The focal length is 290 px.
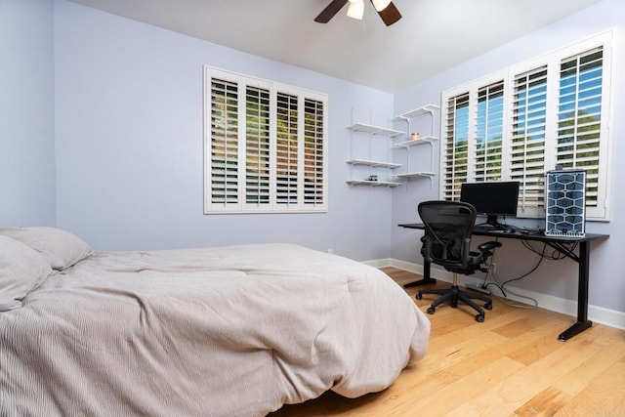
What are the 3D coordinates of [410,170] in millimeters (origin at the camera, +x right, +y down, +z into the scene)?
(1421, -551, 4133)

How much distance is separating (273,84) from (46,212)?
2554mm

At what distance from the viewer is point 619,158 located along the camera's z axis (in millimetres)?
2320

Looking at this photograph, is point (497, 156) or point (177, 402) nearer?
point (177, 402)

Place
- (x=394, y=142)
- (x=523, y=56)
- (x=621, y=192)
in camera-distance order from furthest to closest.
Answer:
(x=394, y=142) → (x=523, y=56) → (x=621, y=192)

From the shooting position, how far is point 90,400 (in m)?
0.93

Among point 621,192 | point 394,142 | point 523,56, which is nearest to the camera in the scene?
point 621,192

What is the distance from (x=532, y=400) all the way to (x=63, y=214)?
141 inches

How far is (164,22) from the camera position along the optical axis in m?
2.78

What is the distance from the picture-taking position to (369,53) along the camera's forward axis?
10.7 ft

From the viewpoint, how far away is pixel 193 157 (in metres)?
3.04

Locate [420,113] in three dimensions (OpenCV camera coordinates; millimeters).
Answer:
(1507, -1323, 3986)

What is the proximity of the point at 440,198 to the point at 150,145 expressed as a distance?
341 centimetres

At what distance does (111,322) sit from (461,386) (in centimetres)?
171

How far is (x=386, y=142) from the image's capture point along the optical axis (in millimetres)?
4363

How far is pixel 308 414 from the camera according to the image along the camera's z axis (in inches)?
53.5

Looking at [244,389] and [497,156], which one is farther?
[497,156]

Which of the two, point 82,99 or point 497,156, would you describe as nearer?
point 82,99

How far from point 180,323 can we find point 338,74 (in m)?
3.65

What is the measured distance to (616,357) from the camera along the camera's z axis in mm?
1855

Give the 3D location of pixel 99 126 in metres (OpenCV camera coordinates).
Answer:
(-1.97, -0.76, 2.63)

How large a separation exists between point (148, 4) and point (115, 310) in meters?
2.74

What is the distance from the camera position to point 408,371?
168cm
